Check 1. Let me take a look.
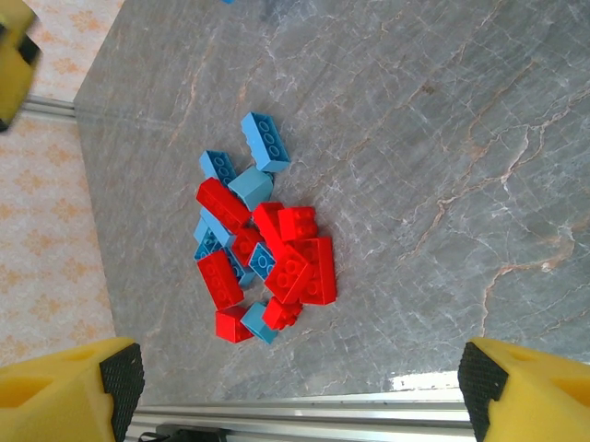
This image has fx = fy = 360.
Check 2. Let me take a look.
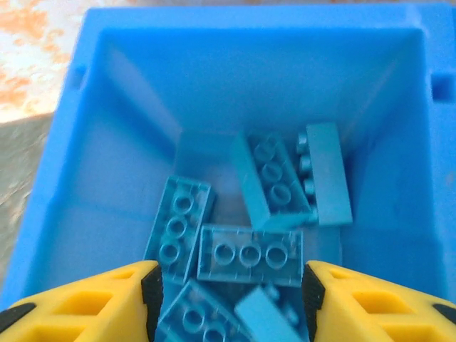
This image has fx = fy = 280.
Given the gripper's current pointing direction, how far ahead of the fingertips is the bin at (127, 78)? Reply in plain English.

Approx. 7.9 centimetres.

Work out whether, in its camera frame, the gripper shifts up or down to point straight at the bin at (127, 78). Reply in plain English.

I'd say up.

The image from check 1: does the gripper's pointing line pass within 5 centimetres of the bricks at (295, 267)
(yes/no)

No.

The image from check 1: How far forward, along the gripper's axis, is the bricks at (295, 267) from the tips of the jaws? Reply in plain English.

Around 21.7 centimetres to go.

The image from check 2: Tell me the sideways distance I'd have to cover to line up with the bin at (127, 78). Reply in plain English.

5.3 centimetres left to line up with the bin at (127, 78).

